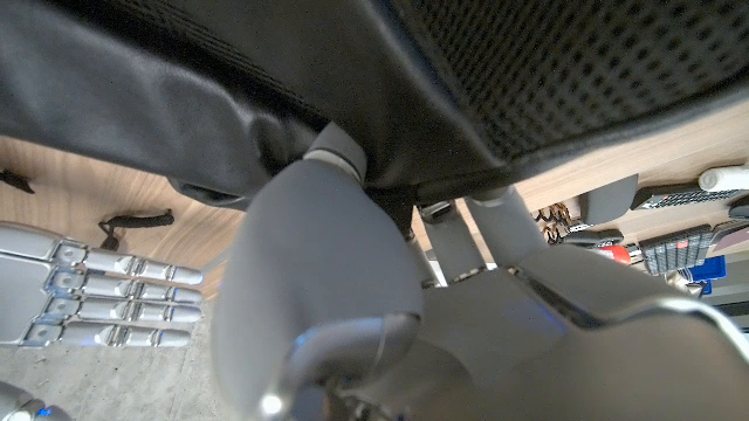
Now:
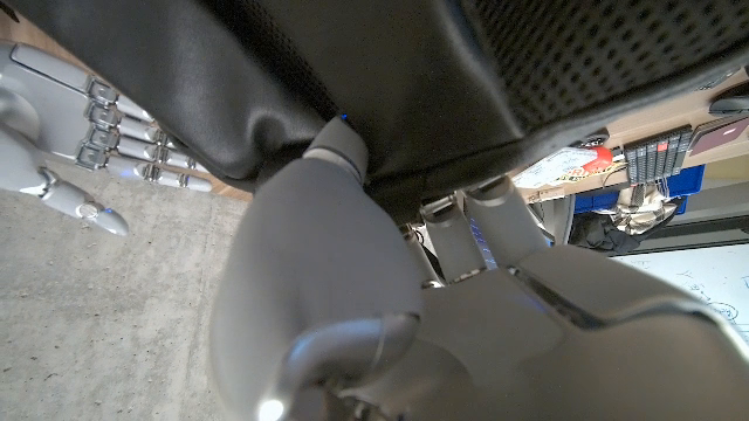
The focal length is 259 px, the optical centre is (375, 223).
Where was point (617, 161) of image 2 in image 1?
[634, 256]
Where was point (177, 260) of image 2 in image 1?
[146, 386]
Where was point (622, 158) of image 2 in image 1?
[638, 253]
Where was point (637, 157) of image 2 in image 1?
[656, 253]
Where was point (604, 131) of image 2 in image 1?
[617, 233]
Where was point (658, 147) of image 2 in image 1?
[678, 245]
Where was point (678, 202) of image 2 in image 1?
[703, 284]
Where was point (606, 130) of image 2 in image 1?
[619, 232]
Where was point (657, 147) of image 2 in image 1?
[676, 245]
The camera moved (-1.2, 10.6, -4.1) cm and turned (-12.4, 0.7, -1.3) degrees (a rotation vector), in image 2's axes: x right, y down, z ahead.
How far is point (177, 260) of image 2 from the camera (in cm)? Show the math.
In image 1: (146, 386)
Lens distortion: small, but non-square pixels can throw off triangulation
Depth by eye ≈ 68.0 cm
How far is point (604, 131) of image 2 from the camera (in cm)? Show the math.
In image 1: (617, 233)
Lens distortion: small, but non-square pixels can throw off triangulation
Depth by eye ≈ 60.1 cm
